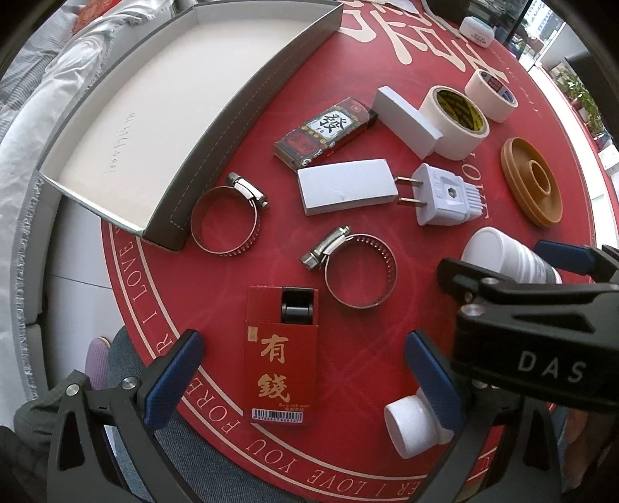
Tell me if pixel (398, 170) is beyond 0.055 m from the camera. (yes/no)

yes

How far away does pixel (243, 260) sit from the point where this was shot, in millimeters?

The depth is 118 mm.

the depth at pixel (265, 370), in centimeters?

The camera is 9.8 cm from pixel (265, 370).

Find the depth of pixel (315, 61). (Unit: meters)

I'd say 0.146 m.

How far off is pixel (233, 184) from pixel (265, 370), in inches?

They're about 3.6 in apart.

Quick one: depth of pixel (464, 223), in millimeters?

Looks like 122 mm.

